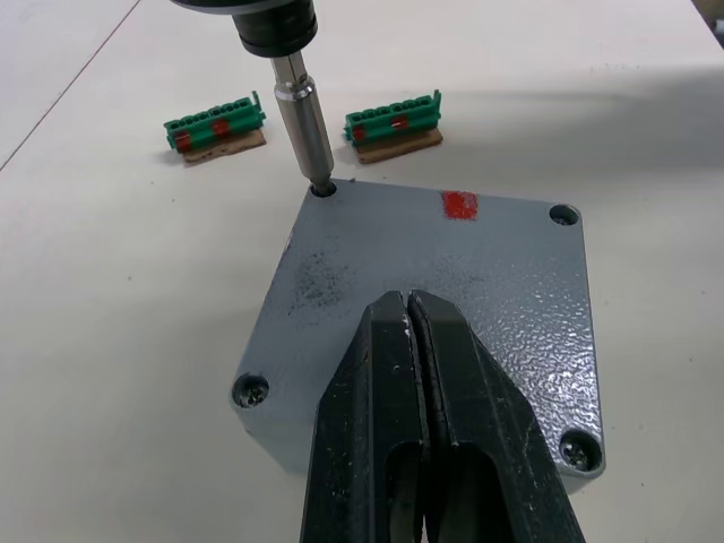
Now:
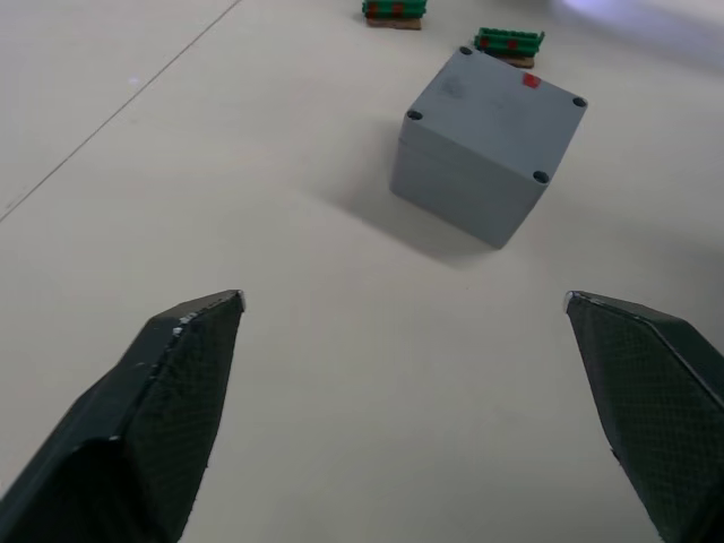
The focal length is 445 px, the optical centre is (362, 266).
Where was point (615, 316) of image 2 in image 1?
on the gripper
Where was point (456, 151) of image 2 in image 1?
hidden
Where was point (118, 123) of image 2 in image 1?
out of view
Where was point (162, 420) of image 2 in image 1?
on the gripper
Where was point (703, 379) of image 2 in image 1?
on the gripper
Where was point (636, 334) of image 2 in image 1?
on the gripper
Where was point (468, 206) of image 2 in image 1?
hidden
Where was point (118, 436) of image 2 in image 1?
on the gripper
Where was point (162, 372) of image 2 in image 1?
on the gripper
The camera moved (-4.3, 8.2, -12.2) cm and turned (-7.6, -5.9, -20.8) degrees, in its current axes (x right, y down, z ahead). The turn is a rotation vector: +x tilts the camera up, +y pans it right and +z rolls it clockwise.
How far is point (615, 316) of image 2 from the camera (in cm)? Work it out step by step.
Match in image 1: it moves with the camera, so can't triangulate
Estimated depth ≈ 8.1 cm
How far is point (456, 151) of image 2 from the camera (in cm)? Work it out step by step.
Match in image 1: hidden, so can't triangulate
Estimated depth ≈ 22.4 cm
